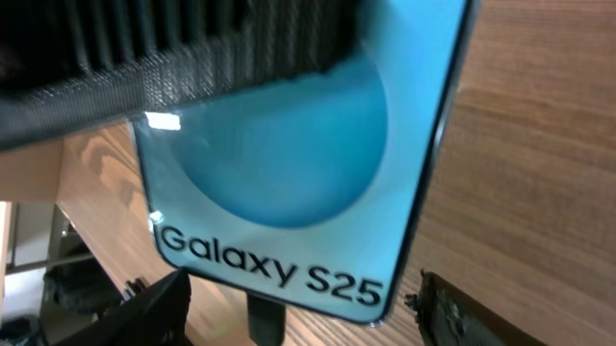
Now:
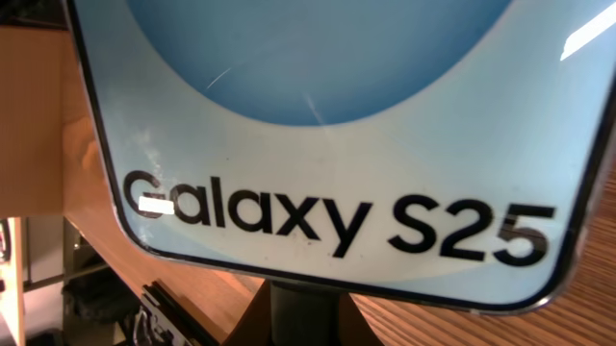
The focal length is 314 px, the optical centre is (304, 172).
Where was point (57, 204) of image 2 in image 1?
[51, 194]
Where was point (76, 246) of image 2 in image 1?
[64, 233]
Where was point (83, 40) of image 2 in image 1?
moved
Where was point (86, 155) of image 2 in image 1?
[85, 149]
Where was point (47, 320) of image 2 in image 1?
[25, 306]
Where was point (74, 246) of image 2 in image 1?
[62, 233]
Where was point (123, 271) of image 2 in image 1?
[108, 265]
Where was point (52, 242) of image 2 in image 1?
[40, 228]
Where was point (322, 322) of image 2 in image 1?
moved
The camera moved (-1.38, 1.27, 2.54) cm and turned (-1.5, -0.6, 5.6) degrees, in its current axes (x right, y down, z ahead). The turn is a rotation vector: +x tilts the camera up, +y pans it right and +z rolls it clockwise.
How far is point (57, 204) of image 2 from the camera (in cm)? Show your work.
In image 1: (51, 194)
Lens distortion: small
With the camera's turn undone = (51, 194) rotated by (1.5, 0.6, -5.6) degrees = (60, 210)
Shift in y = 210 - 204 = 6 px, too small to triangulate
Depth by eye ≈ 64.4 cm
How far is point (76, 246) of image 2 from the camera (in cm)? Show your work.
In image 1: (64, 233)
Lens distortion: small
With the camera's turn undone = (64, 233) rotated by (1.5, 0.6, -5.6) degrees = (77, 247)
Shift in x = 77 - 76 = 1 px, too small to triangulate
Depth by eye ≈ 180.1 cm
